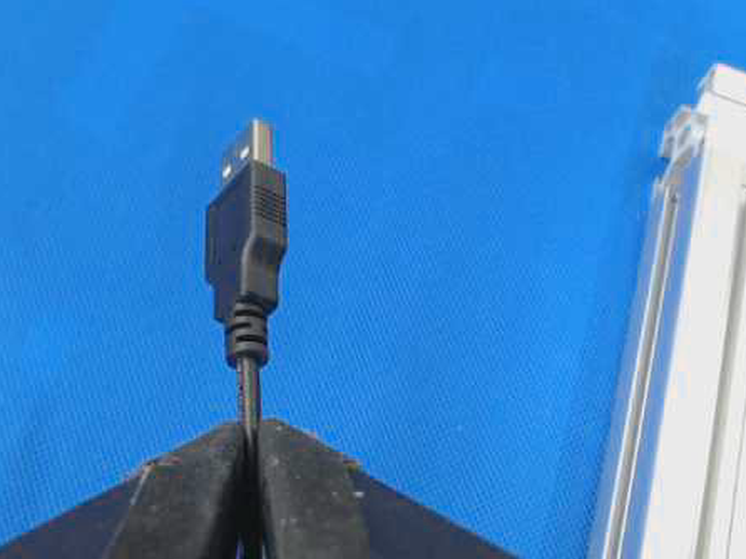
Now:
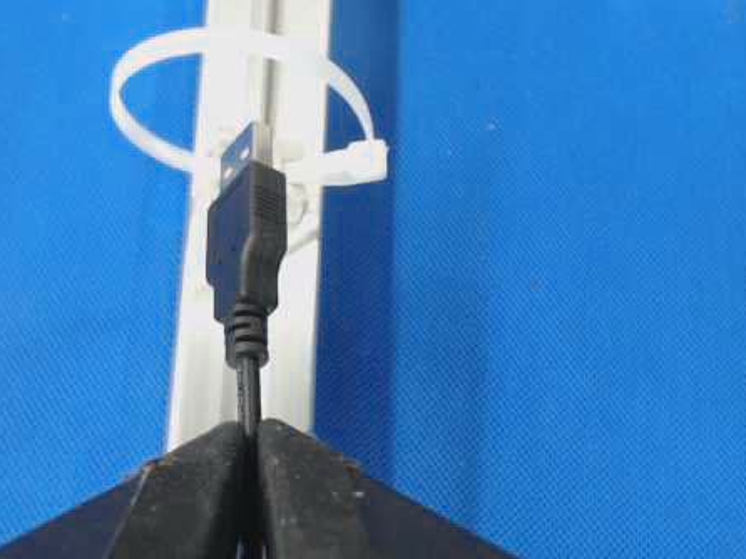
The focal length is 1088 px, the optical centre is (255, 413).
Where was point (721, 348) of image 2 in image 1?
out of view
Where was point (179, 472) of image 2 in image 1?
on the gripper
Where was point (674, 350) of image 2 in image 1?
out of view
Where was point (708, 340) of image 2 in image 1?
out of view
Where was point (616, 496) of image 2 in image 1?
out of view
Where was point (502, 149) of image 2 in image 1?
out of view
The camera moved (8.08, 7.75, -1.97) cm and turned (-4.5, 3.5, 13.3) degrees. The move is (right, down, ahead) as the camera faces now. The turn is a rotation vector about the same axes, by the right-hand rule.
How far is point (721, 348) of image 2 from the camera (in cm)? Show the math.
Same point in image 1: out of view, so can't triangulate
Estimated depth ~ 27.0 cm
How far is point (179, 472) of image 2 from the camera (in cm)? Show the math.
Same point in image 1: it moves with the camera, so can't triangulate
Estimated depth ~ 12.8 cm
